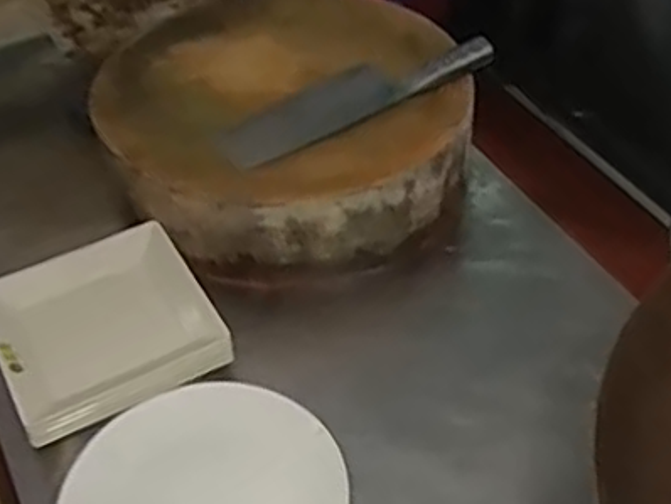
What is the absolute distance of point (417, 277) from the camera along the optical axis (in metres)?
1.00

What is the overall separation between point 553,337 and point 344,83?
1.292ft

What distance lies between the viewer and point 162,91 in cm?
106.1

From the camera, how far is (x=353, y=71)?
107.6cm

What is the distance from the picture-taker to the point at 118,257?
95.9 centimetres

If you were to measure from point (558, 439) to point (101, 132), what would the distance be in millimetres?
602

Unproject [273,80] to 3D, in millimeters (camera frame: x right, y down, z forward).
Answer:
(-69, -193, 1056)

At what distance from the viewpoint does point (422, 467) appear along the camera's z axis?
2.607 ft

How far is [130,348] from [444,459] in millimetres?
311

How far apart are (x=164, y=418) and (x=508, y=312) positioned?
33.1cm

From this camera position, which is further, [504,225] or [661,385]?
[504,225]

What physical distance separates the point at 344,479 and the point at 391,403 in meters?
0.10

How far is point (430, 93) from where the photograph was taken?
3.363ft

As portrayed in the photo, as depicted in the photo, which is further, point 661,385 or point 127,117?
point 127,117

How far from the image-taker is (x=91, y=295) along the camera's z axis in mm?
948

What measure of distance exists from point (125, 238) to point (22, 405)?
0.672 ft

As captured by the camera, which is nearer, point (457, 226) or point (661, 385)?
point (661, 385)

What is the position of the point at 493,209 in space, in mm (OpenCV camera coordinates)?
(183, -49, 1083)

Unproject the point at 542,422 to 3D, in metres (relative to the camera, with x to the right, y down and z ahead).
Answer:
(0.175, 0.144, 0.793)

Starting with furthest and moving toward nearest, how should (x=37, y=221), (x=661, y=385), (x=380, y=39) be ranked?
1. (x=37, y=221)
2. (x=380, y=39)
3. (x=661, y=385)

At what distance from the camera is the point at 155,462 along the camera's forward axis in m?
0.79

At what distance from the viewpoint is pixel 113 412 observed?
83.9cm

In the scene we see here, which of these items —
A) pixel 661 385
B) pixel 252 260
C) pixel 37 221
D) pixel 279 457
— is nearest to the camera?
pixel 661 385
